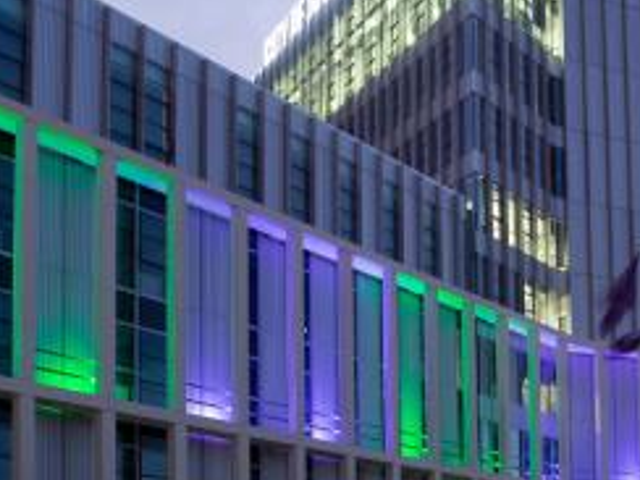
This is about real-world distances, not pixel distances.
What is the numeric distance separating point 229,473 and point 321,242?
8.19m

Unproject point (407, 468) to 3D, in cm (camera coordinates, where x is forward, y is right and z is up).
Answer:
(5770, 259, -677)

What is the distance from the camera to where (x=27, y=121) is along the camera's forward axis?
42385 mm

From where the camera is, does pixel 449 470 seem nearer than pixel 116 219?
No

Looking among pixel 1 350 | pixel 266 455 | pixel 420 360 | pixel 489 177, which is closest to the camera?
pixel 1 350

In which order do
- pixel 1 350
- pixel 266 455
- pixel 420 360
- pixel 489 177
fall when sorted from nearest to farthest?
pixel 1 350, pixel 266 455, pixel 420 360, pixel 489 177

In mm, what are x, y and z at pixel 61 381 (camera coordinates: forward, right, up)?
(42999, -5559, -3072)

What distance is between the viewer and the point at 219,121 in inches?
2248

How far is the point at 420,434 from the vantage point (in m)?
59.2

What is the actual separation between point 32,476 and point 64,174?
7048mm

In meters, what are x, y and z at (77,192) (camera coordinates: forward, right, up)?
(44.42, -5.39, 1.05)

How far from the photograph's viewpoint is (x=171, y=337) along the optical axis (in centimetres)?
4699

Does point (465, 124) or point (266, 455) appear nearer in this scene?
point (266, 455)

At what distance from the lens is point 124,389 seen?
44.9 metres

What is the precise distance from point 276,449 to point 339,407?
3.40 m

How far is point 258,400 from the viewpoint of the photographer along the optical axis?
50.5 metres

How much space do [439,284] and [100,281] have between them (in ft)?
62.5

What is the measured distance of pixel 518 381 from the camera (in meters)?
69.8

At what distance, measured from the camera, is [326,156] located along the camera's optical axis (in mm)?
61423

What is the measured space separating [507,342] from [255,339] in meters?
18.7

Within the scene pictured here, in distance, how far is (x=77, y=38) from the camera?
52408mm

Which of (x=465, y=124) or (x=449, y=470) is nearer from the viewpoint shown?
(x=449, y=470)

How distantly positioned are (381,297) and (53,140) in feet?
54.8
